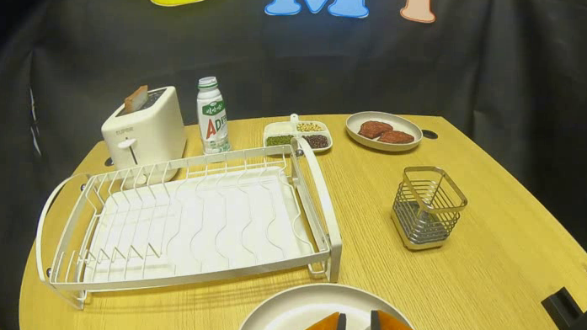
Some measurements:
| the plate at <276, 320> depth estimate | 267 mm |
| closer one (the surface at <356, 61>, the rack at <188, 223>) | the rack at <188, 223> |
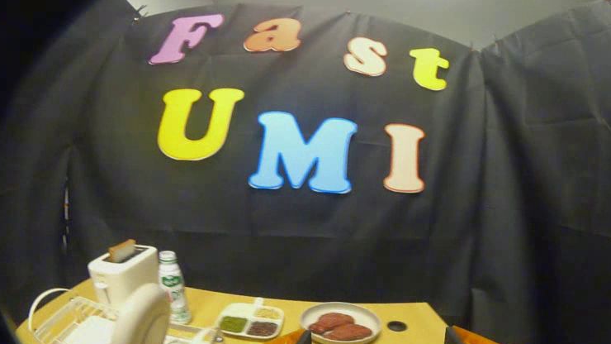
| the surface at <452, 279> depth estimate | 883 mm |
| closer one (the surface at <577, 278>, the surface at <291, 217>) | the surface at <577, 278> |
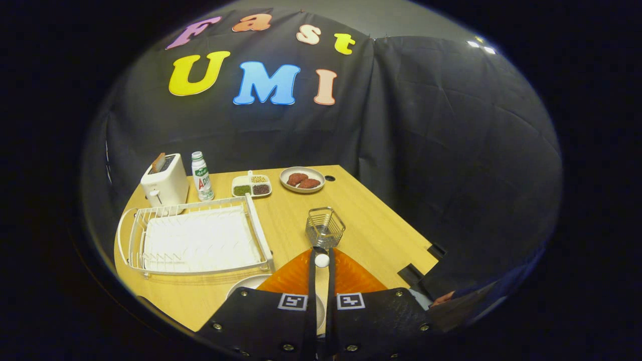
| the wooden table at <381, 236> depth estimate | 506 mm |
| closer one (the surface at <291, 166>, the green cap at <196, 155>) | the green cap at <196, 155> |
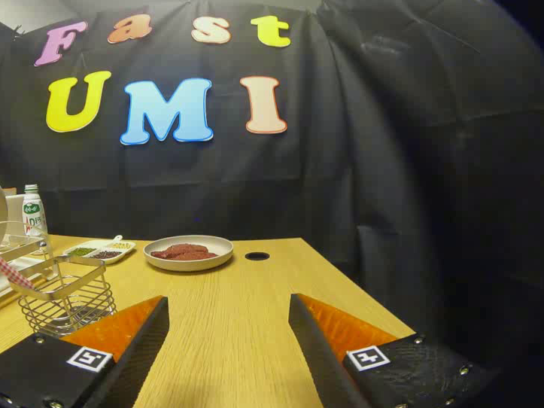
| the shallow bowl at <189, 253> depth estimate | 486 mm |
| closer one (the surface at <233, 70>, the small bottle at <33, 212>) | the small bottle at <33, 212> |
